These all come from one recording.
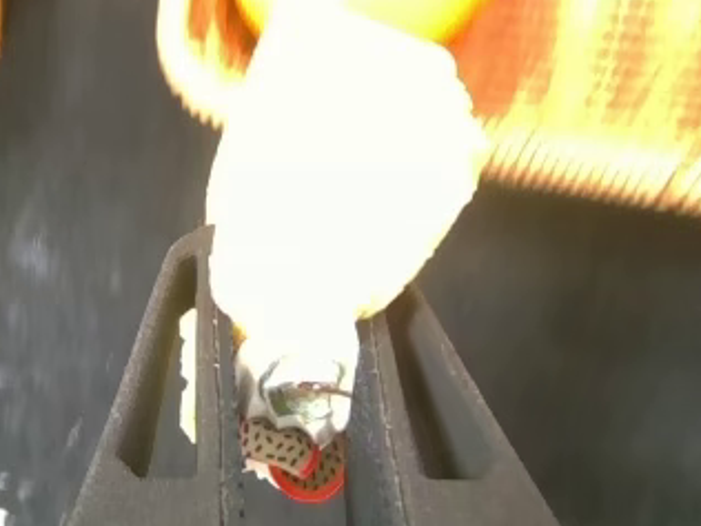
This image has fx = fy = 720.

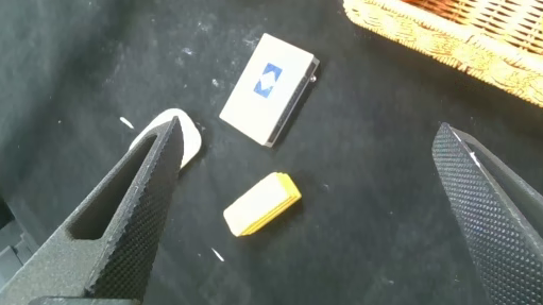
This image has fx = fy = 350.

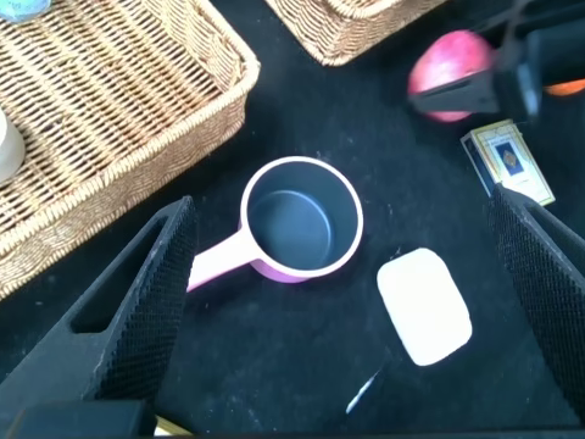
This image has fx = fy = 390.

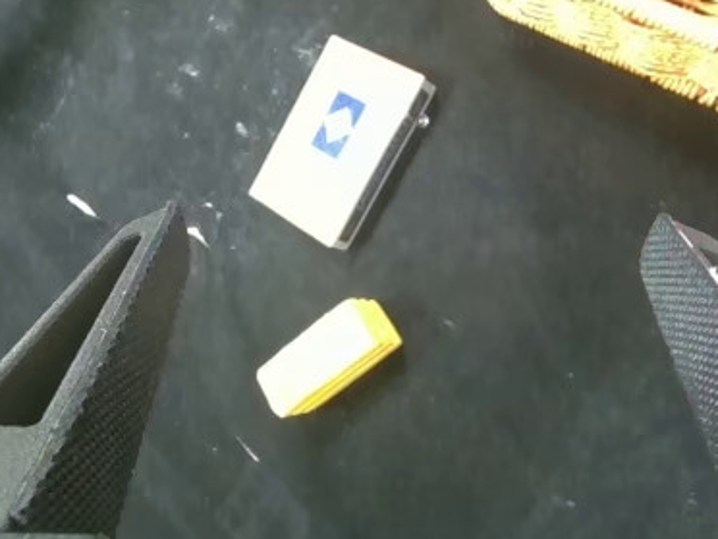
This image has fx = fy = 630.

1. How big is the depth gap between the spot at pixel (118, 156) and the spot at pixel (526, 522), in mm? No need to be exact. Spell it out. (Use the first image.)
One hundred ninety-one millimetres.
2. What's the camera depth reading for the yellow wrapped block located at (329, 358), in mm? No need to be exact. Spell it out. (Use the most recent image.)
Three hundred one millimetres.
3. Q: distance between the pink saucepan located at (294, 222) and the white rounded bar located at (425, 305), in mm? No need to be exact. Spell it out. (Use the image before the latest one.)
One hundred twenty-five millimetres.
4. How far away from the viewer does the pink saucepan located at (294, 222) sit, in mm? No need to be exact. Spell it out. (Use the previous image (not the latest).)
Three hundred twenty-one millimetres.
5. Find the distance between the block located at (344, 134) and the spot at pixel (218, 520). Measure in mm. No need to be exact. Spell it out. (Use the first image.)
Forty-six millimetres.
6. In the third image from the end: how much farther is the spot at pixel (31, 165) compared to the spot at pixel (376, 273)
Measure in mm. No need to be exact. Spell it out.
Two hundred thirty-six millimetres.
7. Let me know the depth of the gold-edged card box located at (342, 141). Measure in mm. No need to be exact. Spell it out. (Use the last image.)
Three hundred twenty-seven millimetres.
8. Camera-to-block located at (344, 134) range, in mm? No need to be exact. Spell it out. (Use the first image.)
Eighty-eight millimetres.
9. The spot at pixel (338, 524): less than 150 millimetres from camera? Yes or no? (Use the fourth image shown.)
No.
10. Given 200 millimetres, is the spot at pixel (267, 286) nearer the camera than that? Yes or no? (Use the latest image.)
No.
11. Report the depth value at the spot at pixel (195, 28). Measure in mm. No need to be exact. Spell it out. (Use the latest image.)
Four hundred two millimetres.
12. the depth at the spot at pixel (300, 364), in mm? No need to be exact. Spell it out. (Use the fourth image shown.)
Three hundred seven millimetres.
